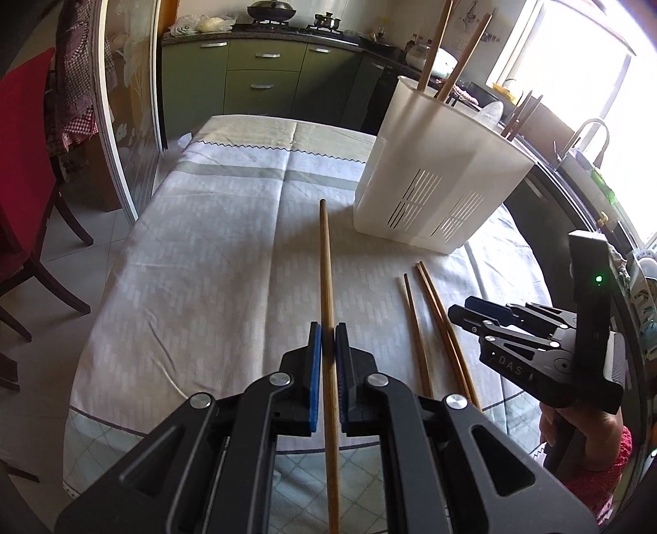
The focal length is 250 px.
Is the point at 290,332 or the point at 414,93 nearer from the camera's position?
the point at 414,93

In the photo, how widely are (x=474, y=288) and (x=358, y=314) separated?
16.0 cm

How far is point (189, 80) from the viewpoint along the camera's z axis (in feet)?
3.305

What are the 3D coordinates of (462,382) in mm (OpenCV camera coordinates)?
(126, 105, 193)

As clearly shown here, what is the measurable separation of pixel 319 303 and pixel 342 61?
5.727 ft

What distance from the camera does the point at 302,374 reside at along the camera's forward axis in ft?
0.270

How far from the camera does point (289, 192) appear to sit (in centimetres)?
27.7

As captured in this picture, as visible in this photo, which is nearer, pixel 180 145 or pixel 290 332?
pixel 290 332

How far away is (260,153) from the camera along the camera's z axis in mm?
310

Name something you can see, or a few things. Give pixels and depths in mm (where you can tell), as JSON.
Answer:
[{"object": "tablecloth", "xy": [214, 263], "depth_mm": 205}, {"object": "white utensil holder", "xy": [435, 181], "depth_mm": 198}, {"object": "long bamboo chopstick", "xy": [327, 263]}]

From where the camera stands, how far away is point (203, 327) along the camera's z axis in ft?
0.567

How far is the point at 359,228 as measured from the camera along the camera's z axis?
0.262 metres

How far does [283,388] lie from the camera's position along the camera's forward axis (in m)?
0.073

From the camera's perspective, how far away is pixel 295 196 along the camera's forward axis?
0.899 ft

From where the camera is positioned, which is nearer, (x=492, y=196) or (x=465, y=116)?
(x=465, y=116)

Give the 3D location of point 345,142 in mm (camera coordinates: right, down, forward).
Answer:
(31, -210, 380)

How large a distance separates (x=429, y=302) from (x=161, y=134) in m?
1.745

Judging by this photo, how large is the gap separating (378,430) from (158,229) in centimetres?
24.6
